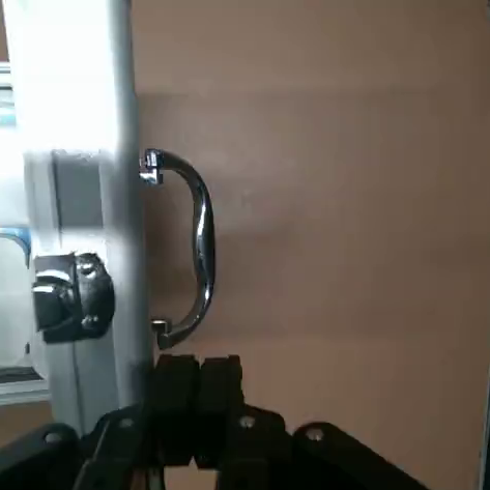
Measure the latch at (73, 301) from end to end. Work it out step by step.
Actual span ≈ 3.2 cm
Edge pixels: (69, 254), (77, 340)
Apparent span = √((77 - 69)² + (340 - 254)²) = 86 px
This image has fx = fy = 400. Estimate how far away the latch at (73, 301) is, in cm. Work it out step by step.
Depth = focal length · actual span / apparent span = 400 · 3.2 / 86 = 14.9 cm
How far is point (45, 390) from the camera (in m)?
0.320
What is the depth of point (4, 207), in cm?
30.6
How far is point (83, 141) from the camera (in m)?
0.140
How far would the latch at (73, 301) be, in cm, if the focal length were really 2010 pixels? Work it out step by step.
Depth = focal length · actual span / apparent span = 2010 · 3.2 / 86 = 74.8 cm
